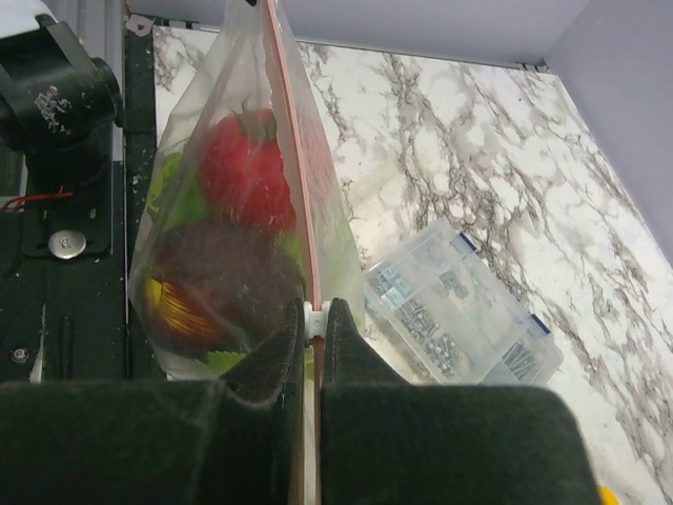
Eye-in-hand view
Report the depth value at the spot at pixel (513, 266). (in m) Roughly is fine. 0.53 m
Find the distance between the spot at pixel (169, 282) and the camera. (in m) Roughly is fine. 0.22 m
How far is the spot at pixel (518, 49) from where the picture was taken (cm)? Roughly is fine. 78 cm
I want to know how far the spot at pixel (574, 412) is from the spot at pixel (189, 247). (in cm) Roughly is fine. 46 cm
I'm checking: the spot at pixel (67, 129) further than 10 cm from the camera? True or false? True
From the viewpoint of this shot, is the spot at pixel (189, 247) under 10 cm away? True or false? False
